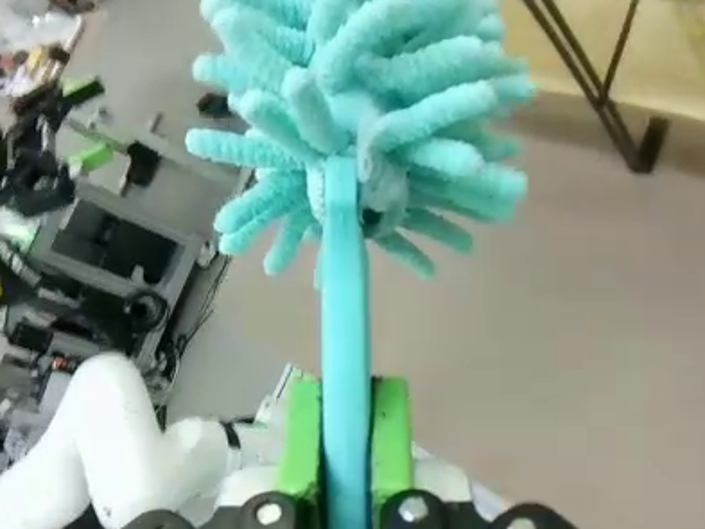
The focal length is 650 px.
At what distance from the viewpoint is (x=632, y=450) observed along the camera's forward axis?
23.86 inches

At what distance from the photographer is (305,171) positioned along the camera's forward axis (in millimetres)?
160

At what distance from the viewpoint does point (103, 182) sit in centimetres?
339.2

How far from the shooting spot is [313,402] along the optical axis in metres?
0.132

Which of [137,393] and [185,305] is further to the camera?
[185,305]

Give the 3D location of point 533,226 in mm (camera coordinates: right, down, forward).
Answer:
(219, -45, 760)

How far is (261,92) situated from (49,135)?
499 mm

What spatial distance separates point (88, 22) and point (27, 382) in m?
1.363

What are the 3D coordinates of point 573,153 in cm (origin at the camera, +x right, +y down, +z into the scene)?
(27.1, -13.6, 75.4)

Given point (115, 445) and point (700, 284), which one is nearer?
point (700, 284)

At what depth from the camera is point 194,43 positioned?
10.861ft

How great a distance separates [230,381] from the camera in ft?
7.525

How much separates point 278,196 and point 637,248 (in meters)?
0.607

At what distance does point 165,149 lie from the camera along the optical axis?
7.553 ft

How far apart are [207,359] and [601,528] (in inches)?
78.59

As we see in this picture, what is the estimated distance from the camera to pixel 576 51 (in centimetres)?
50.2

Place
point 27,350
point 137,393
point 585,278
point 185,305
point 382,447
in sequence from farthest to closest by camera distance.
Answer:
1. point 185,305
2. point 27,350
3. point 137,393
4. point 585,278
5. point 382,447

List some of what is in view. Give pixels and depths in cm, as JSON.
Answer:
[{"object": "teal fluffy duster", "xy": [354, 24], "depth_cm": 14.2}]
